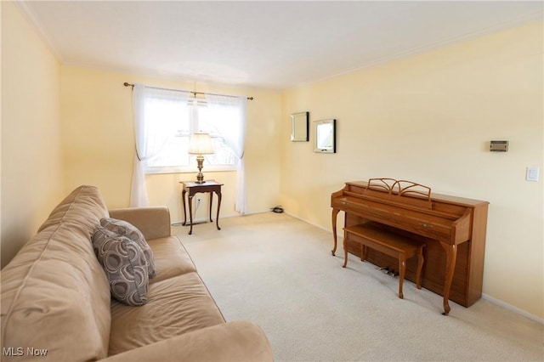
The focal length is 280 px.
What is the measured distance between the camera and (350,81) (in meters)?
3.70

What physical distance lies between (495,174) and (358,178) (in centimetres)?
151

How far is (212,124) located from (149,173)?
4.13ft

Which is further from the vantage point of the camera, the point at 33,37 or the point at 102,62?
the point at 102,62

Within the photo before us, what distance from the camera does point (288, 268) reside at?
3000 mm

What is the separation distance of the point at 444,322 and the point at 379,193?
4.08ft

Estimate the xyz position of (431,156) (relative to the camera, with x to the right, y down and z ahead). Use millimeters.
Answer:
(1594, -242, 2795)

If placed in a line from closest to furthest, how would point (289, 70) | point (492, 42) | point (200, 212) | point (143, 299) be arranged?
point (143, 299) → point (492, 42) → point (289, 70) → point (200, 212)

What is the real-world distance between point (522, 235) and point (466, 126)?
3.29ft

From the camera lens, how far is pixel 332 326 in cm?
206

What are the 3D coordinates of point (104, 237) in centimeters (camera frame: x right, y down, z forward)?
(-90, 30, 151)

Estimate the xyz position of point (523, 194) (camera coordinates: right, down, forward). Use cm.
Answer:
(197, 10, 219)

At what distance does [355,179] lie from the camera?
12.1ft

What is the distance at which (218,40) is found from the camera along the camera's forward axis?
2.68m

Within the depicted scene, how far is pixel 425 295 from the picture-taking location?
98.3 inches

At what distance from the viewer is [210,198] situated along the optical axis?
14.9 feet

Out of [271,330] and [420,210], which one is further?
[420,210]

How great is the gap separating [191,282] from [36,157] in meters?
1.89

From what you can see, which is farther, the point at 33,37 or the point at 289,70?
the point at 289,70

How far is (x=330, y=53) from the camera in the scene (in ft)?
10.0

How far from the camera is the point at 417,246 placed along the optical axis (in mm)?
2520

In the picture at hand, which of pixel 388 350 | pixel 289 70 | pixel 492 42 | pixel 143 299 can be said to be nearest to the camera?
pixel 143 299

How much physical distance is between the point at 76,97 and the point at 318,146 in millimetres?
3380
